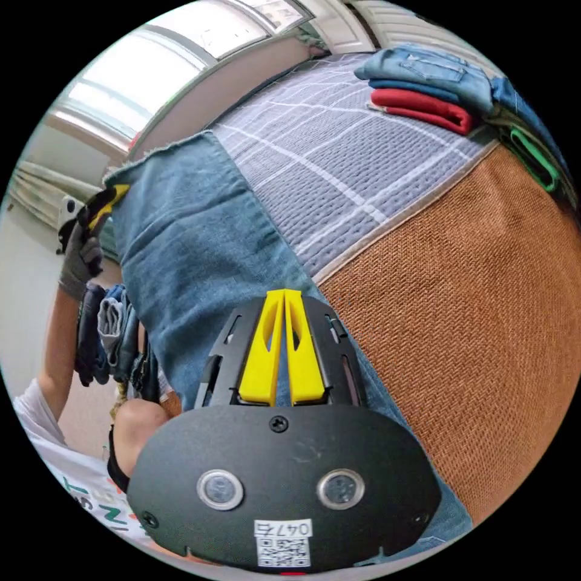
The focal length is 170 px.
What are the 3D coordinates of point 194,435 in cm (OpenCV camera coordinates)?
(-3.2, 4.4, 3.8)

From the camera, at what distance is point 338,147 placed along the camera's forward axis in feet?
0.599

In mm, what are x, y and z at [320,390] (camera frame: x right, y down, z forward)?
(11, 38, 62)

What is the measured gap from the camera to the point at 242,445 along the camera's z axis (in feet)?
0.124

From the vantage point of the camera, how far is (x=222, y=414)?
0.045 m

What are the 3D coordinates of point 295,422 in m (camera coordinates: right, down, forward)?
(0.001, 0.040, 0.045)

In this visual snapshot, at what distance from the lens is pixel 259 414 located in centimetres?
4.7

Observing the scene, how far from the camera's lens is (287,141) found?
0.242 meters

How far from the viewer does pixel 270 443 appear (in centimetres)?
3.9

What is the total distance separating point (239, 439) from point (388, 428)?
0.048 meters

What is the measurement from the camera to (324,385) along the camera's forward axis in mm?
63

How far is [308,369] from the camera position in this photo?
0.070m

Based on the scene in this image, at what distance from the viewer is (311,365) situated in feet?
0.234
